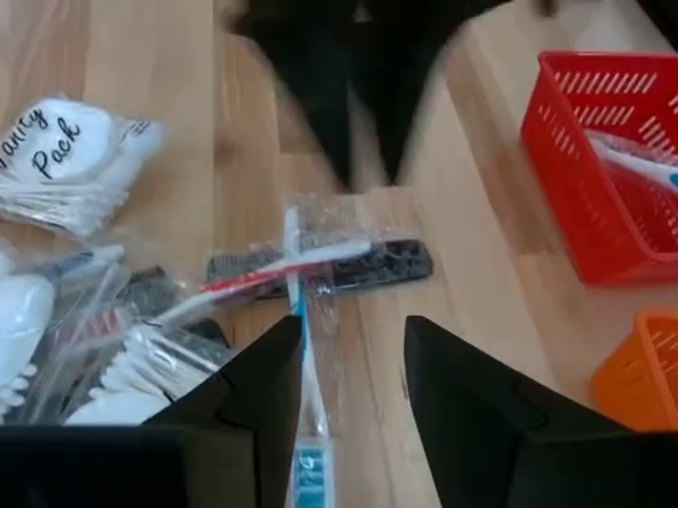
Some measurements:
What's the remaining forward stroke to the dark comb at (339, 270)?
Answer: 0.140 m.
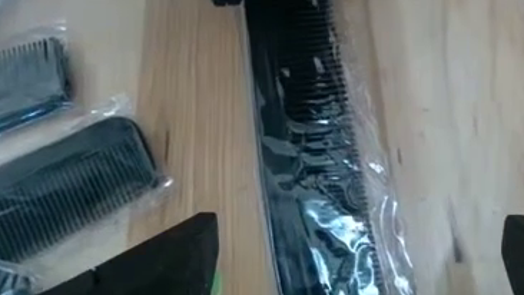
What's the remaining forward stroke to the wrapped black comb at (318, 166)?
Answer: 0.032 m.
